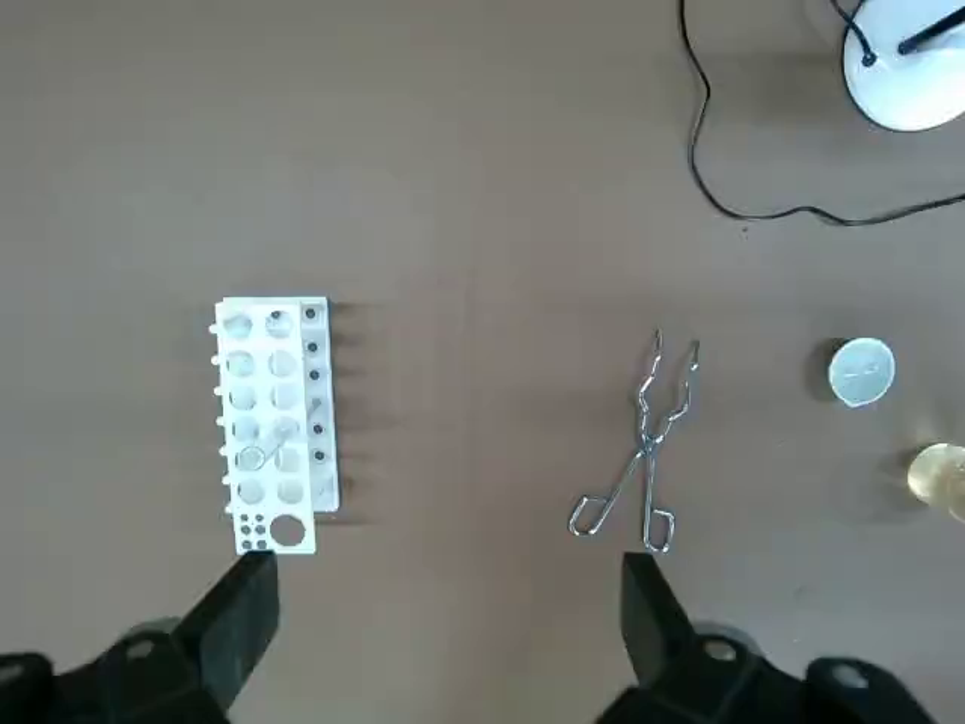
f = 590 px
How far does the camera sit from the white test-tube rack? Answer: Approximately 492 millimetres.
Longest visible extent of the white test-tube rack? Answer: Approximately 223 millimetres.
